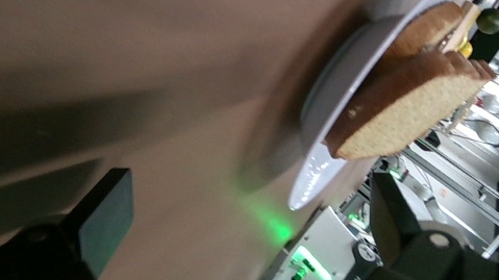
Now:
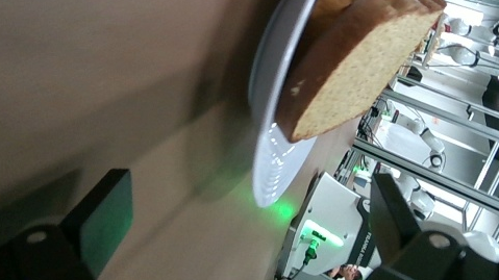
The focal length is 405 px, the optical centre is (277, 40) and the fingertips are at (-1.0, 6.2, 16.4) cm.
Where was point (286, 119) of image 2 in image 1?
[336, 136]
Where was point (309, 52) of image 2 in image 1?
[373, 84]
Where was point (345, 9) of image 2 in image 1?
[411, 57]
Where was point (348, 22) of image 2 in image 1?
[413, 68]
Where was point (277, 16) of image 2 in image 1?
[349, 47]
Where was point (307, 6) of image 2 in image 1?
[383, 46]
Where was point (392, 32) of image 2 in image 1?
[445, 87]
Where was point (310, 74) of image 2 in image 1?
[369, 103]
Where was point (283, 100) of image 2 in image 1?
[341, 118]
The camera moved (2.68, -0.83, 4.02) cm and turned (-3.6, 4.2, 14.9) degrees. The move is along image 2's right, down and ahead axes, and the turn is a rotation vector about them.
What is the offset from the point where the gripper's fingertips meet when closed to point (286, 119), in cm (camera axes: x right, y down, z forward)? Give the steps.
In image 1: (336, 136)
Lens distortion: small
Corrected for the turn = (336, 136) rotated by (3.6, -4.2, -14.9) degrees = (325, 95)
Parallax in x = 325 - 286 = 39 px
Pixels from centre = 325 - 277 = 48 px
Depth = (focal length · move right - pixels from centre · move ahead) / parallax = (405 · 2.68 - 48 · 4.02) / 39 = (1085.4 - 192.96) / 39 = 892.44 / 39 = 22.9 cm
Right of the camera = (x - centre x) · depth / focal length = (286 - 277) · 22.9 / 405 = 0.5 cm
Down from the camera = (y - centre y) · depth / focal length = (119 - 40) · 22.9 / 405 = 4.5 cm
Offset = (right, down, depth) - fingertips = (0.5, 4.5, 22.9) - (-1.0, 6.2, 16.4) = (1.5, -1.7, 6.5) cm
Between the fingers? no
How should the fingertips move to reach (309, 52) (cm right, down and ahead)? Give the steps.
In image 1: (373, 84)
Lens distortion: small
Corrected for the turn = (373, 84) rotated by (3.6, -4.2, -14.9) degrees = (347, 36)
Parallax in x = 347 - 309 = 38 px
Pixels from centre = 347 - 277 = 70 px
Depth = (focal length · move right - pixels from centre · move ahead) / parallax = (405 · 2.68 - 70 · 4.02) / 38 = (1085.4 - 281.4) / 38 = 804 / 38 = 21.2 cm
Right of the camera = (x - centre x) · depth / focal length = (309 - 277) · 21.2 / 405 = 1.7 cm
Down from the camera = (y - centre y) · depth / focal length = (52 - 40) · 21.2 / 405 = 0.6 cm
Offset = (right, down, depth) - fingertips = (1.7, 0.6, 21.2) - (-1.0, 6.2, 16.4) = (2.7, -5.6, 4.8) cm
Between the fingers? no
